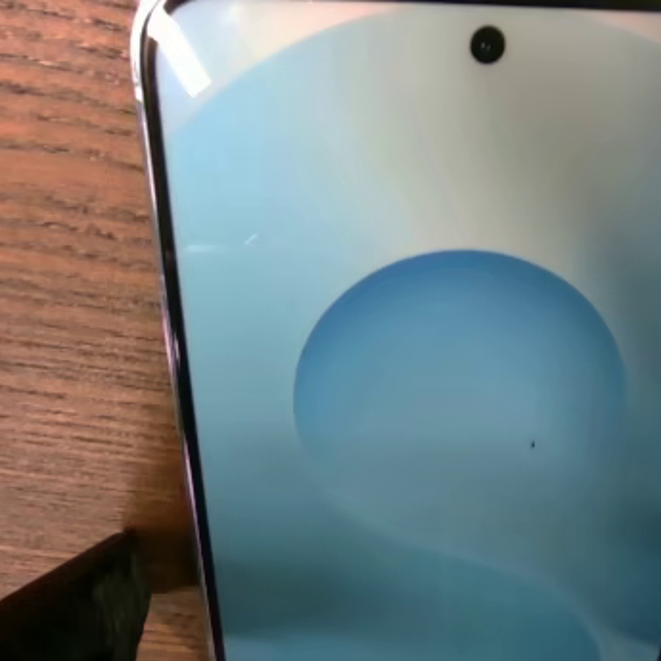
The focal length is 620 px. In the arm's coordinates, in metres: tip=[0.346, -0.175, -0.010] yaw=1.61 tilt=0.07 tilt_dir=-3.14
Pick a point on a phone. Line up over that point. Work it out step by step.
Phone: at (481, 188)
Spot straight below the gripper: (406, 566)
Offset right in the picture ≈ 0.007 m
Offset up in the picture ≈ 0.058 m
Picture right, in the arm's axes = (cos(yaw), sin(yaw)) = (cos(1.61), sin(1.61)) = (-0.039, 0.999)
Picture up, in the arm's axes = (-sin(yaw), cos(yaw)) = (-0.999, -0.039)
Move = offset right × picture right + offset up × picture up = 0.007 × (-0.039, 0.999) + 0.058 × (-0.999, -0.039) = (-0.058, 0.005) m
New position = tip + move = (0.346, -0.175) + (-0.058, 0.005) = (0.288, -0.170) m
Length of the move = √((-0.058)² + 0.005²) = 0.058 m
Already lined up (within 0.02 m)? 0.058 ≥ 0.02, so no
